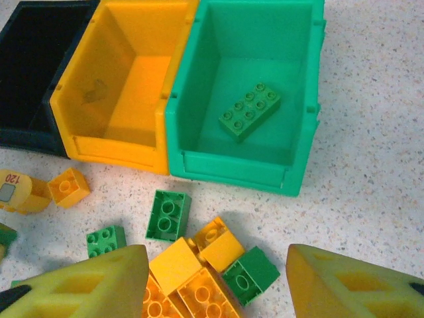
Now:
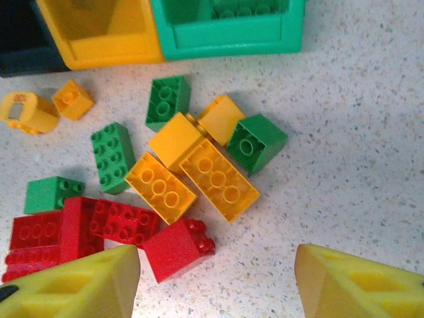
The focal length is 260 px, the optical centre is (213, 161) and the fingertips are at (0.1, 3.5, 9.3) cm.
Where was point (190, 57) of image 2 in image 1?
[196, 179]
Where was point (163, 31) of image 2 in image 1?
[174, 154]
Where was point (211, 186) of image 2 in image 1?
[206, 316]
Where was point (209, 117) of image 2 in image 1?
[209, 248]
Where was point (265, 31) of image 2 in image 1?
[269, 176]
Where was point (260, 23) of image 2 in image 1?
[265, 169]
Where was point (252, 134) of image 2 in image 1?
[250, 277]
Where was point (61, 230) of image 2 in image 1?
out of view
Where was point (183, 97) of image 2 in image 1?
[185, 214]
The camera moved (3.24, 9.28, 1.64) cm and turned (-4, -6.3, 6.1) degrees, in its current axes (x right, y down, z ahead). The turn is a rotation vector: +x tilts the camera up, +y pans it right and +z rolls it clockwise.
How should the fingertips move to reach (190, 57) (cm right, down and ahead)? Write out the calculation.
Same point in image 1: (196, 179)
Lens distortion: small
Without the rotation = (196, 179) rotated by (4, 6.3, -6.1) degrees = (226, 161)
Parallax in y = 161 - 57 = 104 px
Pixels from centre = 161 - 161 = 0 px
Depth = (focal length × move down - pixels from centre × move ahead) / parallax = (260 × 9.28 - 0 × 1.64) / 104 = (2412.8 - 0) / 104 = 2412.8 / 104 = 23.2 cm
Right of the camera = (x - centre x) × depth / focal length = (190 - 213) × 23.2 / 260 = -2.1 cm
Down from the camera = (y - centre y) × depth / focal length = (57 - 161) × 23.2 / 260 = -9.3 cm
Offset = (right, down, depth) - fingertips = (-2.1, -9.3, 23.2) - (0.1, 3.5, 9.3) = (-2.2, -12.8, 13.9) cm
Would the fingertips close on that exact spot? no
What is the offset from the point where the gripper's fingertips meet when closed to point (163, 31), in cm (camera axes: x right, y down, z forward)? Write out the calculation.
Same point in image 1: (174, 154)
Lens distortion: small
Without the rotation = (174, 154) rotated by (4, 6.3, -6.1) degrees = (201, 139)
Parallax in y = 139 - 31 = 108 px
Pixels from centre = 139 - 161 = -22 px
Depth = (focal length × move down - pixels from centre × move ahead) / parallax = (260 × 9.28 - (-22) × 1.64) / 108 = (2412.8 - (-36.08)) / 108 = 2448.88 / 108 = 22.7 cm
Right of the camera ≈ -4.3 cm
Down from the camera ≈ -11.5 cm
Offset = (right, down, depth) - fingertips = (-4.3, -11.5, 22.7) - (0.1, 3.5, 9.3) = (-4.4, -15.0, 13.4) cm
Would the fingertips close on that exact spot? no
